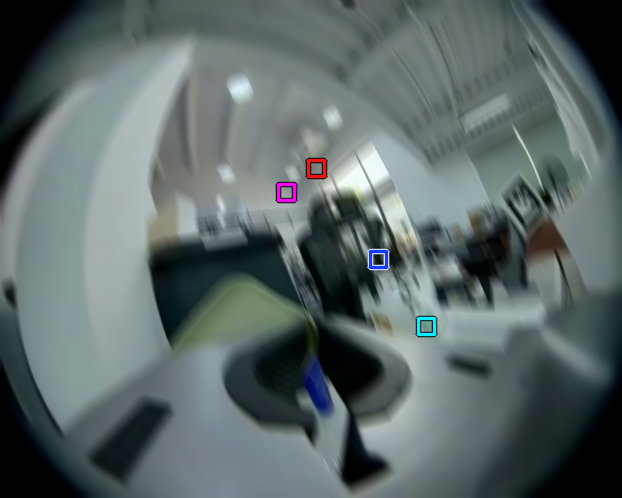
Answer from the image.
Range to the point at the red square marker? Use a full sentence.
The point at the red square marker appears at a camera distance of 6.15 m.
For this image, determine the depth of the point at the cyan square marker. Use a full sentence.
Looking through the camera, the point at the cyan square marker is about 0.43 m away.
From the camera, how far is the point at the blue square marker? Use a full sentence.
The camera sees the point at the blue square marker at a depth of 0.86 m.
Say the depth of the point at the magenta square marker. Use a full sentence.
From the lens, the point at the magenta square marker is about 6.73 m away.
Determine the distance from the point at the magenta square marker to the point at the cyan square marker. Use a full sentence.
distance from the point at the magenta square marker to the point at the cyan square marker is roughly 7.16 m
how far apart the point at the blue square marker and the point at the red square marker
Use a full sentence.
Measured in 3D, the distance from the point at the blue square marker to the point at the red square marker is 6.42 m.
